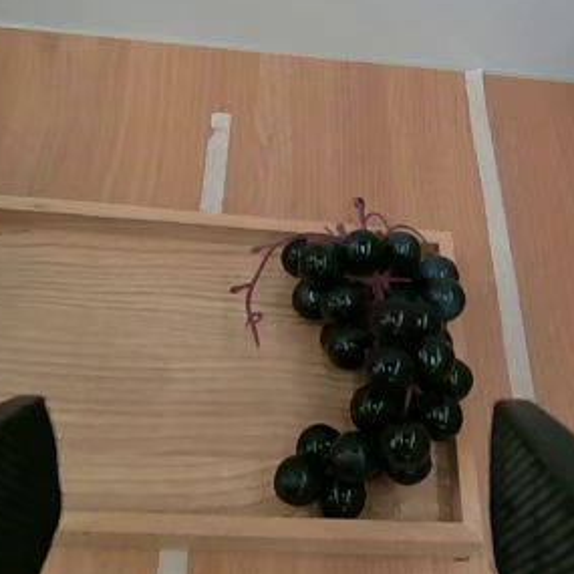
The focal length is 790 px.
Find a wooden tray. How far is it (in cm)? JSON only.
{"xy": [99, 309], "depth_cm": 38.4}
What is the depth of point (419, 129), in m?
0.50
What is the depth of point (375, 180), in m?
0.47
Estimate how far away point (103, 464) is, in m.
0.34
